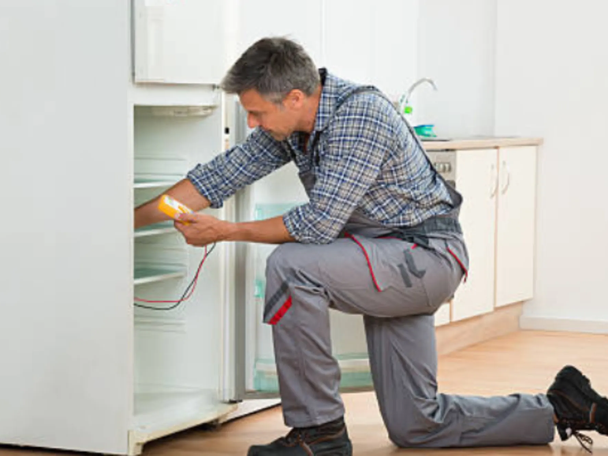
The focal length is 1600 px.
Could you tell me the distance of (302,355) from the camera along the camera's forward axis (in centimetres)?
383

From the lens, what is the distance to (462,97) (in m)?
7.62

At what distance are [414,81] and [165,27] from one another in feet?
11.9

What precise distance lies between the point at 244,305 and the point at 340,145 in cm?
81

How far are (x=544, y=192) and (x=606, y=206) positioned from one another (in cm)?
31

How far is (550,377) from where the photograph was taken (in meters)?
5.68

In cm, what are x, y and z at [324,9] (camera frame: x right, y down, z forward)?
(8, -80, 586)

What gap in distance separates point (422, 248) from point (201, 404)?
83 cm

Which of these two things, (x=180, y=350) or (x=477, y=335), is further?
(x=477, y=335)

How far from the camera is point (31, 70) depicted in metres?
4.01

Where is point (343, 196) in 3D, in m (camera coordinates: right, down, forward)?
(0.09, -0.07, 3.82)

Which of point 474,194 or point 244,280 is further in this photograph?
point 474,194

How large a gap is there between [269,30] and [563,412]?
156 centimetres

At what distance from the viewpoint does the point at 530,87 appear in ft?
24.0

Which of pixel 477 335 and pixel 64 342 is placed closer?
pixel 64 342

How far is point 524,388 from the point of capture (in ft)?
17.8

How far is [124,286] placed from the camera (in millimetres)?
3944

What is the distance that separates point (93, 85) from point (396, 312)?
94cm

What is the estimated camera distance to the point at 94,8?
12.7ft

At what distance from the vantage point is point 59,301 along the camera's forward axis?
4.05 m

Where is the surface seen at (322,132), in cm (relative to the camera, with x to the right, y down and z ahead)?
(5, -23, 393)
